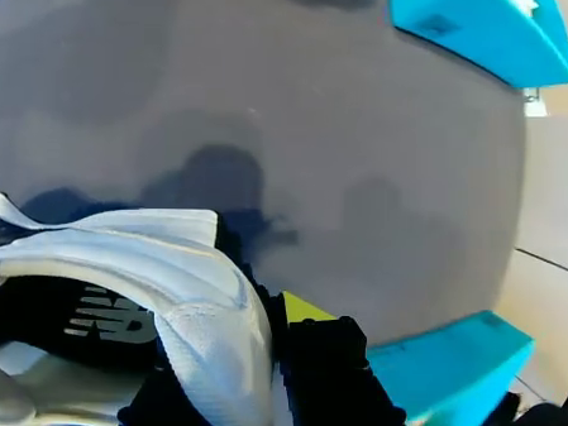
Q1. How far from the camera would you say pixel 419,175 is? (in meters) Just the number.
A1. 0.276

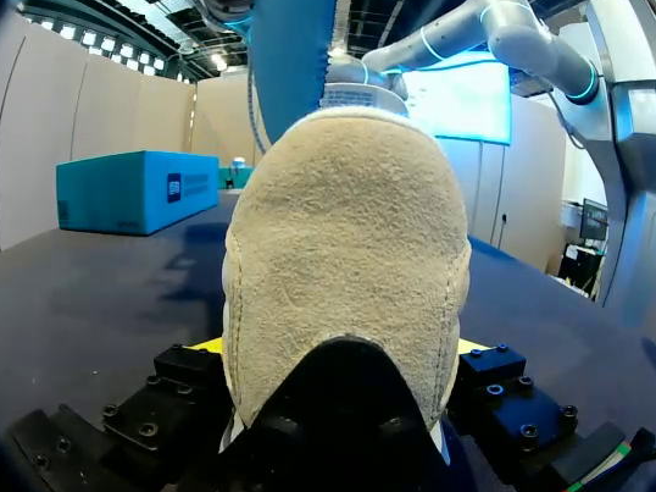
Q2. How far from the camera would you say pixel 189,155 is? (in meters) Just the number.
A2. 0.477

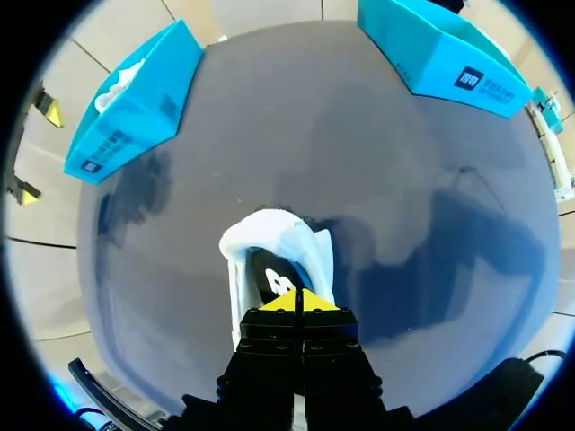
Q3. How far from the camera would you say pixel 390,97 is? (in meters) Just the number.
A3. 0.225

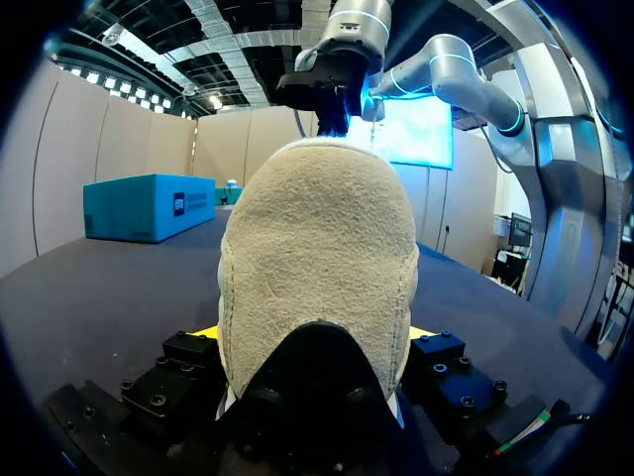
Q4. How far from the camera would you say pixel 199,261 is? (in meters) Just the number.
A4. 0.284

